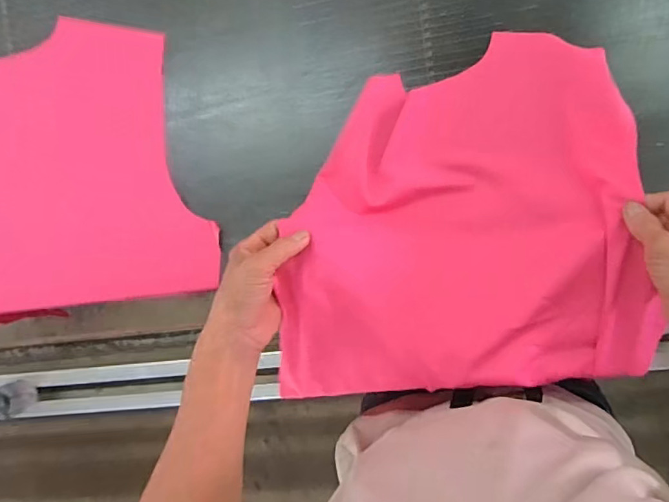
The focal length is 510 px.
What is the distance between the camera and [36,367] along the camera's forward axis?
0.70m

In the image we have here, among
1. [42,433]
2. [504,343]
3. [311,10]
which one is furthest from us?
[42,433]

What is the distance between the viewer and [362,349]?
0.51 m

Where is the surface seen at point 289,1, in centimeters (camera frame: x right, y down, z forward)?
(-4.8, -27.8, 57.7)

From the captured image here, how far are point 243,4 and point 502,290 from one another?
0.43 meters

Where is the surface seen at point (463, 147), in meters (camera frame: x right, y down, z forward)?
(0.133, -0.107, 0.511)

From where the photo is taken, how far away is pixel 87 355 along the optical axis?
2.231 feet

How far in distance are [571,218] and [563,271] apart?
0.170 ft

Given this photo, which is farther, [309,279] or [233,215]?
[233,215]

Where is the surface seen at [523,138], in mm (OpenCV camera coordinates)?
(190, -113, 492)

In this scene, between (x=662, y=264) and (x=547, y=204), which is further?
(x=547, y=204)

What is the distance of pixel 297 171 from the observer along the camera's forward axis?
57.1 cm

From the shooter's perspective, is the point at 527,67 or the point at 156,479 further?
the point at 527,67

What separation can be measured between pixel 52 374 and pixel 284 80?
0.44m

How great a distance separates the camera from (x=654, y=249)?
38.6 centimetres

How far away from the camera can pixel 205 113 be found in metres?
0.60

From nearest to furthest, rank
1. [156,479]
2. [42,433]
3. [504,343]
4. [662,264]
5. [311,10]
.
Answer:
[662,264] → [156,479] → [504,343] → [311,10] → [42,433]

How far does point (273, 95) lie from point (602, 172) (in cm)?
36.1

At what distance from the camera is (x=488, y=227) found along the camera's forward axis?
1.646ft

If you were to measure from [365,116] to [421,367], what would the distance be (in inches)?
10.38

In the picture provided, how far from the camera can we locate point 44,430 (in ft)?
5.97

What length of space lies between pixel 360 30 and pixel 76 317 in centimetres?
138.4

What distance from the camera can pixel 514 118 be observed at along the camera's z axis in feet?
1.62
